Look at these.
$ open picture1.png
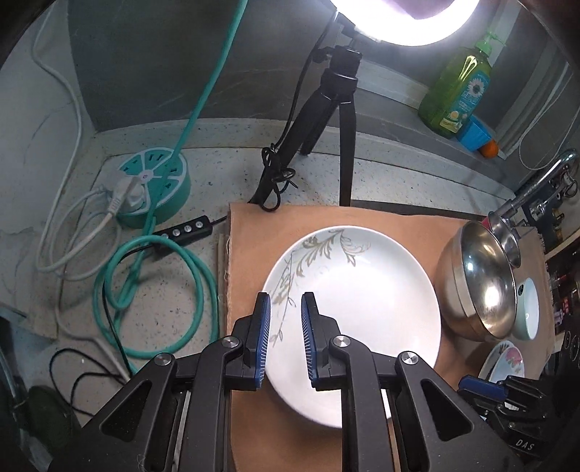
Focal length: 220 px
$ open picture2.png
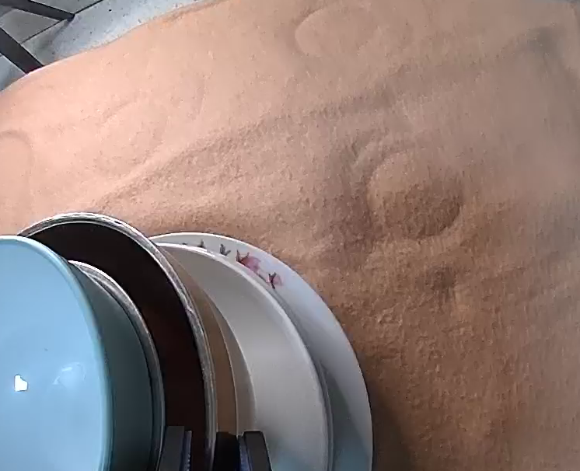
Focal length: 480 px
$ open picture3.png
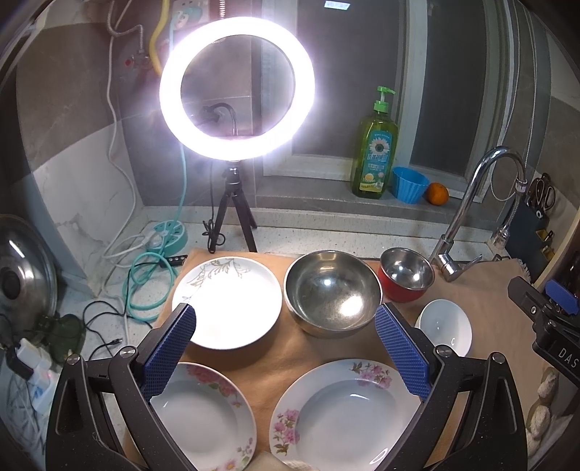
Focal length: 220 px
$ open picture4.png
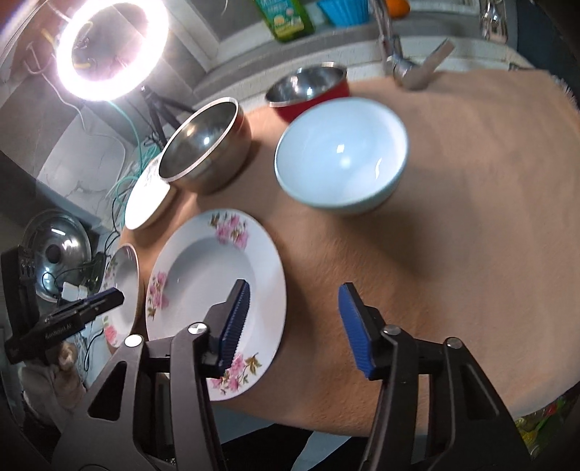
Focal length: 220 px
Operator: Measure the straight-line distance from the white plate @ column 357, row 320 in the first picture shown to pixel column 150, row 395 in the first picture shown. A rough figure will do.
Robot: Roughly 18 cm.
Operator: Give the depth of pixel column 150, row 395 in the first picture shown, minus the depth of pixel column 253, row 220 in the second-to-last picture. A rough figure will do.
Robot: -50 cm.
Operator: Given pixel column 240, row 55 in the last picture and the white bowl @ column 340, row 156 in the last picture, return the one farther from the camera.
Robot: Pixel column 240, row 55 in the last picture.
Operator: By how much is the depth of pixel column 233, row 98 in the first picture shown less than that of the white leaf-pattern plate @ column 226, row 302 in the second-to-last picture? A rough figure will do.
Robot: 10 cm.
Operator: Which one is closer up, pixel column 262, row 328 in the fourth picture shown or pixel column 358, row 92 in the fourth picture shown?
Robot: Pixel column 262, row 328 in the fourth picture shown.
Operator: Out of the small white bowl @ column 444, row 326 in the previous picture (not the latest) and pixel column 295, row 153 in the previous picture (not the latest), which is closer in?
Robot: The small white bowl @ column 444, row 326 in the previous picture (not the latest).
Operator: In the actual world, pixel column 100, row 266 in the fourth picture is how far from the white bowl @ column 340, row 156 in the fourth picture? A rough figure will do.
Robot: Roughly 68 cm.
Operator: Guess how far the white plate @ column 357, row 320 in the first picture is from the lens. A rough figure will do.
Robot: Roughly 19 cm.
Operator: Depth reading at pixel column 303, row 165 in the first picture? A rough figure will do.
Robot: Roughly 32 cm.
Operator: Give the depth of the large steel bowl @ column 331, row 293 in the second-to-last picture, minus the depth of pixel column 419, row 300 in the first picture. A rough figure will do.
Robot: 15 cm.
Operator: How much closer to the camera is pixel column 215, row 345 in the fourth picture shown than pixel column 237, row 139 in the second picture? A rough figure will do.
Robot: 19 cm.
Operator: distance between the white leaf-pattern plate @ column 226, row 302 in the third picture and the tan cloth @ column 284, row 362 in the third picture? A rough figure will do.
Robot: Roughly 14 cm.
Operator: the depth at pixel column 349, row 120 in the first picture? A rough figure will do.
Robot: Roughly 18 cm.
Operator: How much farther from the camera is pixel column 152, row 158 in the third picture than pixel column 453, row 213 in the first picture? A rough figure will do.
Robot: 11 cm.
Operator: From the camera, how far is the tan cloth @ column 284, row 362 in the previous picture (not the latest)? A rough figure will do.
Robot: Roughly 28 cm.
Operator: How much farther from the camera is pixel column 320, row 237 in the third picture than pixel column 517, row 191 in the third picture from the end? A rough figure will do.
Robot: 34 cm.
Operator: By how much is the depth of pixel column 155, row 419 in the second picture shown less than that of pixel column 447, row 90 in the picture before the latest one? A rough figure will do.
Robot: 30 cm.
